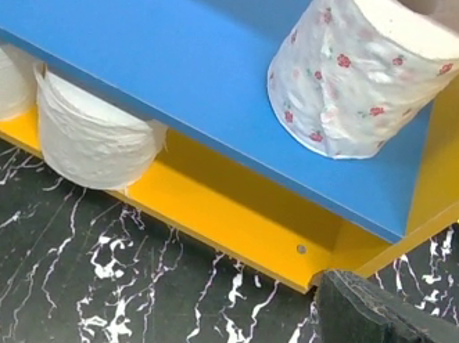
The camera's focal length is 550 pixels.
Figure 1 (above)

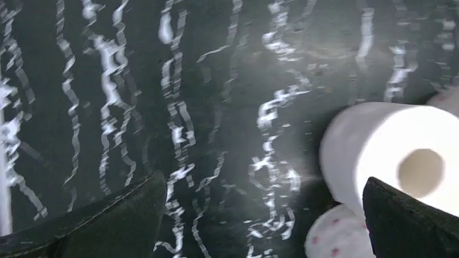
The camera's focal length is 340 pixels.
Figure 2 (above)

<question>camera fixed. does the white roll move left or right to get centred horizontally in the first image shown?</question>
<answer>Left</answer>
